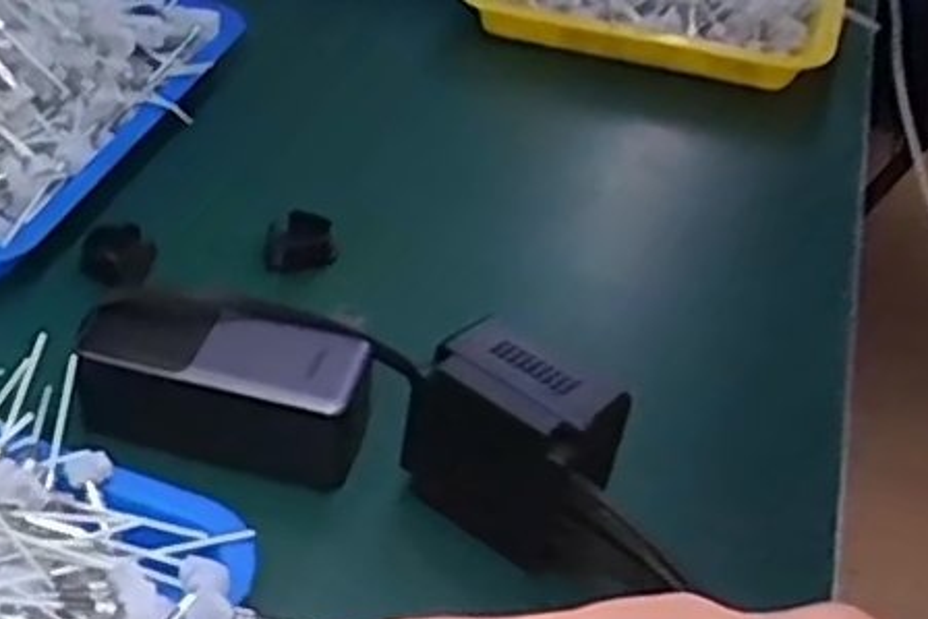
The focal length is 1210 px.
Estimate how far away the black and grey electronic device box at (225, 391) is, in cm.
55.9
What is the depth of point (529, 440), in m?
0.49
